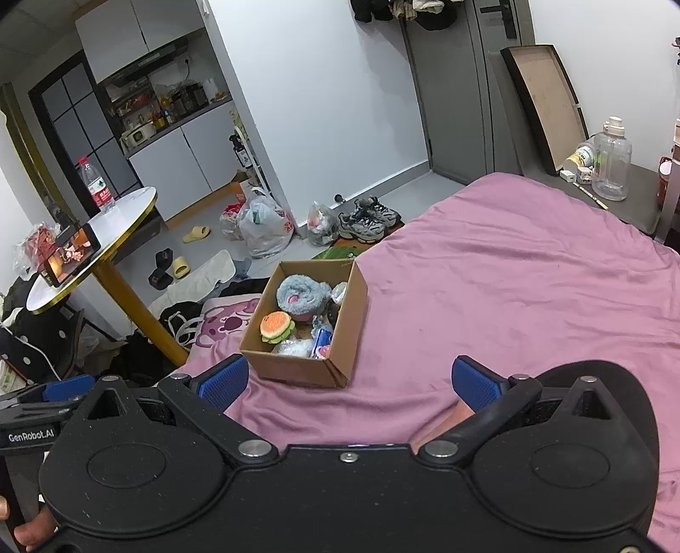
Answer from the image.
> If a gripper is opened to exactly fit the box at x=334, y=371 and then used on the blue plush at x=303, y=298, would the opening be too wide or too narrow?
too wide
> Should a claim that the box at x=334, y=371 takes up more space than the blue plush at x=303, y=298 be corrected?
no
